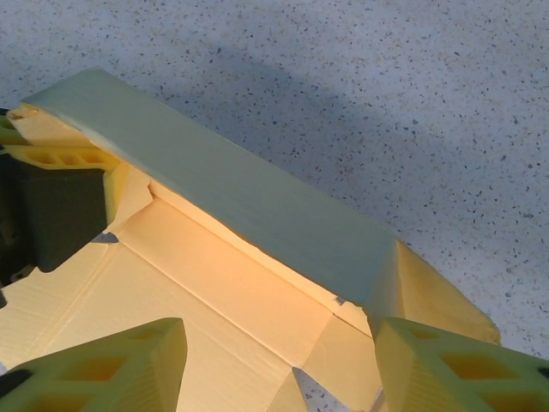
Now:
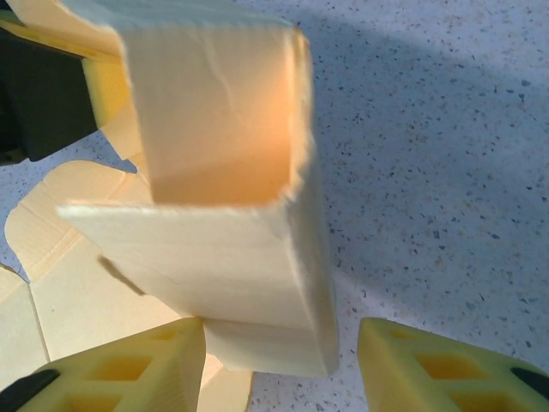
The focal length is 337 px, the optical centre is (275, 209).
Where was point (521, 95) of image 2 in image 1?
[413, 132]
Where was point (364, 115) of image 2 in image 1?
[299, 149]
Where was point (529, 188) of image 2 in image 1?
[425, 205]
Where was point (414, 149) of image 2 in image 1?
[345, 179]
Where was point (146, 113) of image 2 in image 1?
moved
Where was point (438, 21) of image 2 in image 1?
[347, 61]
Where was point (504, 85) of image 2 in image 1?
[402, 123]
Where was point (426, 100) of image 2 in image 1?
[348, 135]
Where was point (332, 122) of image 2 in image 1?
[272, 156]
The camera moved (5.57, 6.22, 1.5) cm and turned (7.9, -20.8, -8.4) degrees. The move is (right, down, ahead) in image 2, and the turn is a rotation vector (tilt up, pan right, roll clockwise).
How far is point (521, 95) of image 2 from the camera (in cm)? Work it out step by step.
In image 1: (413, 132)
Lens distortion: small
Without the rotation = (413, 132) rotated by (-7.9, 20.8, 8.4) degrees = (594, 202)
Disparity in y = 202 − 95 = 107 px
Pixels from centre = 202 − 209 = -7 px
Depth = (focal length × move down − pixels from centre × move ahead) / disparity = (337 × 6.22 − (-7) × 1.5) / 107 = (2096.14 − (-10.5)) / 107 = 2106.64 / 107 = 19.7 cm
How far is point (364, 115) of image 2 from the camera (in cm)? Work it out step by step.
In image 1: (299, 149)
Lens distortion: small
Without the rotation = (299, 149) rotated by (-7.9, 20.8, 8.4) degrees = (436, 207)
Disparity in y = 207 − 115 = 92 px
Pixels from centre = 207 − 209 = -2 px
Depth = (focal length × move down − pixels from centre × move ahead) / disparity = (337 × 6.22 − (-2) × 1.5) / 92 = (2096.14 − (-3)) / 92 = 2099.14 / 92 = 22.8 cm
